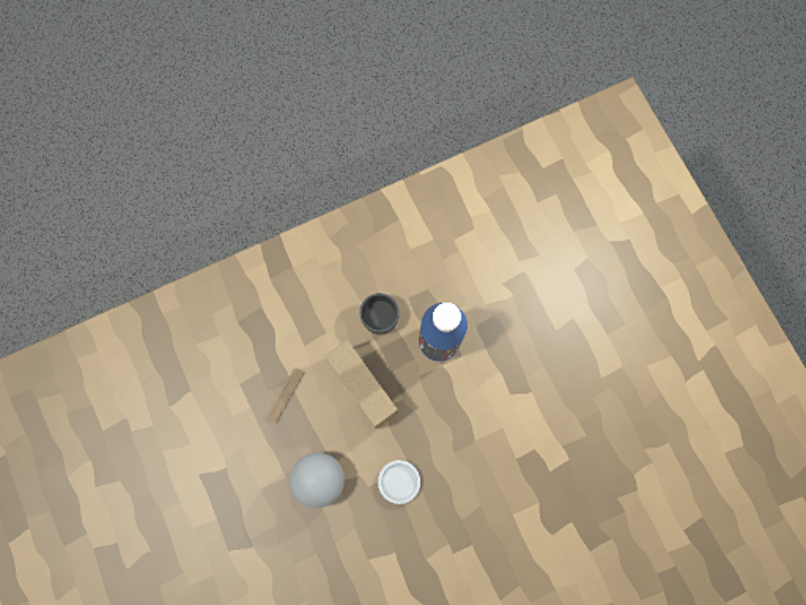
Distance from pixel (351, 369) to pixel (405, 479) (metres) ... 0.161 metres
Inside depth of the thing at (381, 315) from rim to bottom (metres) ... 0.029 metres
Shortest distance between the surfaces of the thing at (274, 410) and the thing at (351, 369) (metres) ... 0.035 metres
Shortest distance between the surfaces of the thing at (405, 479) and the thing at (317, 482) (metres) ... 0.045 metres
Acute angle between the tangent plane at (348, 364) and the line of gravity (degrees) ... 90°
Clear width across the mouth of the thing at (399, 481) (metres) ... 0.046 metres
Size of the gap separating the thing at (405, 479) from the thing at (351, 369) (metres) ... 0.046 metres
